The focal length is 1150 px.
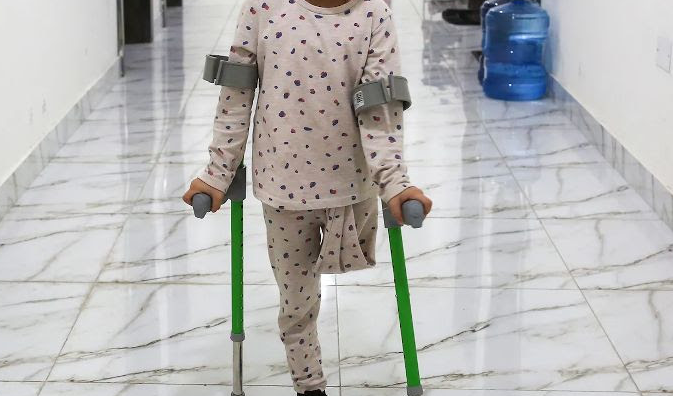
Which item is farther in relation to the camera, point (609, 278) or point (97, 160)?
point (97, 160)

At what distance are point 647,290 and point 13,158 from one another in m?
2.08

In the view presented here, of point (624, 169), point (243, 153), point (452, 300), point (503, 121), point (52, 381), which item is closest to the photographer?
point (243, 153)

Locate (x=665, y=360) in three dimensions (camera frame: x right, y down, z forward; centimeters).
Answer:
(77, 38, 272)

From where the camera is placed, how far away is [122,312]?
295cm

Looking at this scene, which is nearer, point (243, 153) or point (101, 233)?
point (243, 153)

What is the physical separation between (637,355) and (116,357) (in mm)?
1232

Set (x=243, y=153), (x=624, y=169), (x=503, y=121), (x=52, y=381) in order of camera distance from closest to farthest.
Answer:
(x=243, y=153), (x=52, y=381), (x=624, y=169), (x=503, y=121)

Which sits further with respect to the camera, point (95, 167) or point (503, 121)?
point (503, 121)

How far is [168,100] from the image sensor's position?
534cm

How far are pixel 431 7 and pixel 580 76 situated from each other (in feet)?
11.7

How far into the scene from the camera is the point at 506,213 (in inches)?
149

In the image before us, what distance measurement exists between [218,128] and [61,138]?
2566 mm

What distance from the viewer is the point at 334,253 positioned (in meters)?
2.13

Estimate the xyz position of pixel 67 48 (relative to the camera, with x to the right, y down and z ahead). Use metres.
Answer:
(-1.10, -0.61, 4.70)

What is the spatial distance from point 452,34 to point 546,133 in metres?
2.62

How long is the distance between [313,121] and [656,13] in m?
2.24

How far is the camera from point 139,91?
5553 mm

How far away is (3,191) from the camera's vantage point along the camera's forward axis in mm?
3653

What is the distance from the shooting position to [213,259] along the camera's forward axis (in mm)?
3311

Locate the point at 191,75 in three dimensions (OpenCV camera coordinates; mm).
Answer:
(-751, -635, 5938)

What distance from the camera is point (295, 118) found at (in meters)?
2.03

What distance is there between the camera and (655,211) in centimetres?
379
